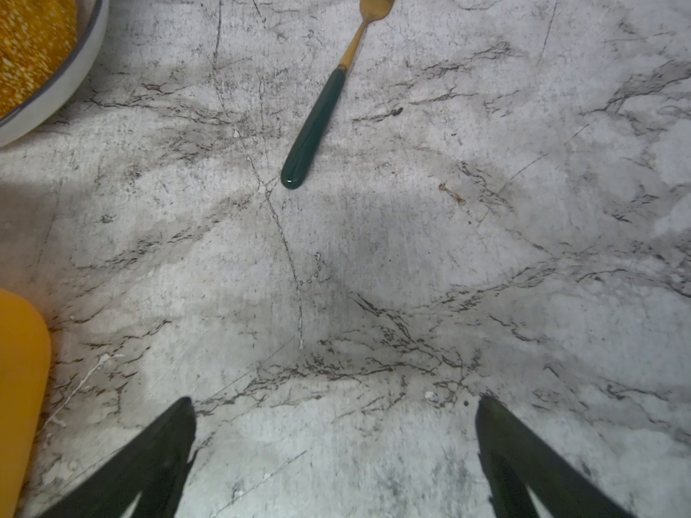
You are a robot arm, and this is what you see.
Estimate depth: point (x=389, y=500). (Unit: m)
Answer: About 0.150 m.
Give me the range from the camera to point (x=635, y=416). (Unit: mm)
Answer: About 160 mm.
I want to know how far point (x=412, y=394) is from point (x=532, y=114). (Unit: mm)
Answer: About 188 mm.
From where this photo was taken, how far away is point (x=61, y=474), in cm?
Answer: About 14.9 cm.
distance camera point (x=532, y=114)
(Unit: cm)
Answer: About 19.8 cm.
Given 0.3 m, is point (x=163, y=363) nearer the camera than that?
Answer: Yes.
